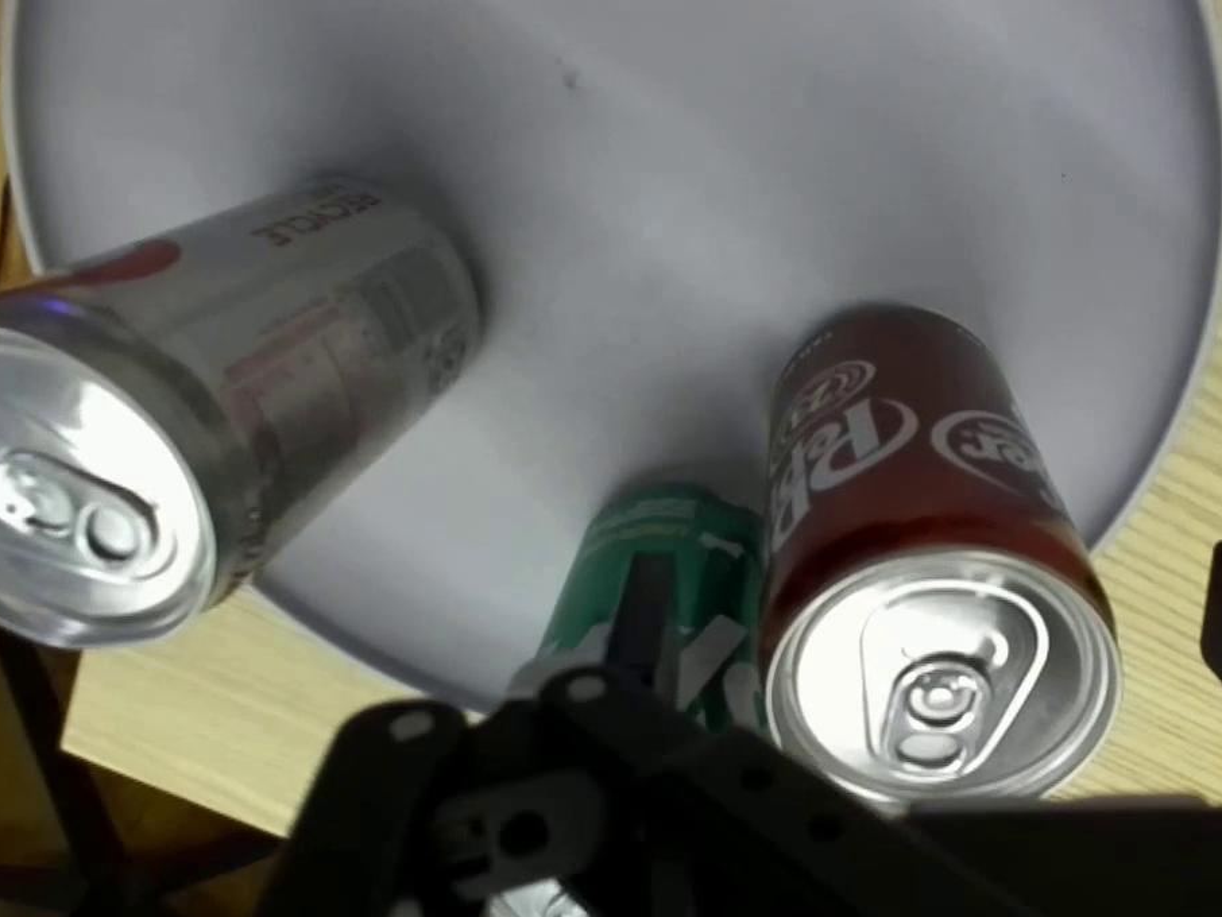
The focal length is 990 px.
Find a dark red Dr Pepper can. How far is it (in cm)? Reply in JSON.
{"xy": [850, 445], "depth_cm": 17.4}
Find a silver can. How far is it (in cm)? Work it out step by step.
Location: (317, 324)
Opposite edges: (125, 247), (244, 581)
Size in pixels = √((244 - 125)² + (581 - 247)²) = 355 px
Real size ≈ 5.7 cm
Depth = focal length · real size / size in pixels = 990 · 5.7 / 355 = 15.9 cm
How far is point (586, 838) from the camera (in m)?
0.117
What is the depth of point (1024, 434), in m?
0.181
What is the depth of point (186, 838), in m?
1.505
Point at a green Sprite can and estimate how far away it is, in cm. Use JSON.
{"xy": [681, 531], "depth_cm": 22.9}
